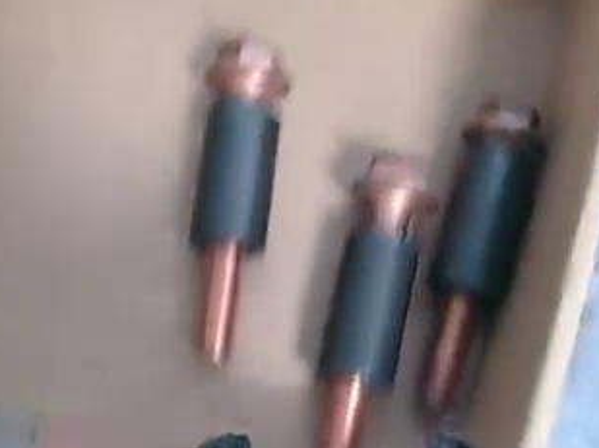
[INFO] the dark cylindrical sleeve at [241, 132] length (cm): 3.2
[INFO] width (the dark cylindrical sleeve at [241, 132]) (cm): 1.7
